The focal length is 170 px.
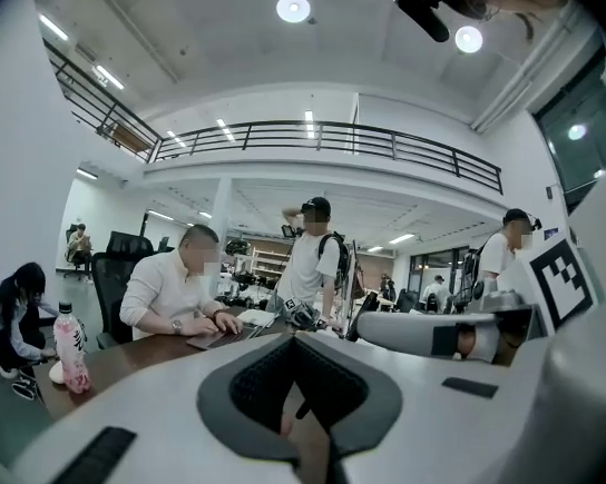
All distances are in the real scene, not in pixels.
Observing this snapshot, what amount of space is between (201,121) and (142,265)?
488.1 centimetres

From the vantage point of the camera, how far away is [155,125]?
310.4 cm

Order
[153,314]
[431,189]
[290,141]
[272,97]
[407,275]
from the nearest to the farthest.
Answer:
[153,314]
[431,189]
[290,141]
[272,97]
[407,275]

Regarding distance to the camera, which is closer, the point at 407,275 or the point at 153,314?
the point at 153,314

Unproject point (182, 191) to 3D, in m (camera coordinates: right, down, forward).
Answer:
(-2.291, -0.996, 2.715)

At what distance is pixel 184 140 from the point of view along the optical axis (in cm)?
237.7

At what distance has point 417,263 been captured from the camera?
15.365ft

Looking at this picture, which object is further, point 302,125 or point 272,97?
point 272,97

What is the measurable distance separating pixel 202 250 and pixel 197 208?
3.429 metres

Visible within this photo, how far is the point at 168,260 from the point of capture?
1.995ft

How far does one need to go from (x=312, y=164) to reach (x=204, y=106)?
11.398 feet

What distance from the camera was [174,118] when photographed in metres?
3.126

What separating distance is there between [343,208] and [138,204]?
425.2 cm

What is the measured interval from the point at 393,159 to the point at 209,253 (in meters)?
2.640

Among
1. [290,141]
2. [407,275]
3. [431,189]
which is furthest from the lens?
[407,275]

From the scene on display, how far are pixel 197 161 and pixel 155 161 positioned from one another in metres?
0.992

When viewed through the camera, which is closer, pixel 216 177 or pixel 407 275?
pixel 216 177

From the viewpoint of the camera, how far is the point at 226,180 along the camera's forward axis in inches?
80.71

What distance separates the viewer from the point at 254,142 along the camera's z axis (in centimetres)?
233.4

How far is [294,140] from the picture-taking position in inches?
91.50

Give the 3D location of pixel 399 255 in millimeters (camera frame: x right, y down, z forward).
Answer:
(3006, 389, 4880)

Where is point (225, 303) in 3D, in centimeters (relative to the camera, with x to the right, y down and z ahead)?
(-99.8, 79.2, 195.5)

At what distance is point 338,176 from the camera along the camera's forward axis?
6.523ft
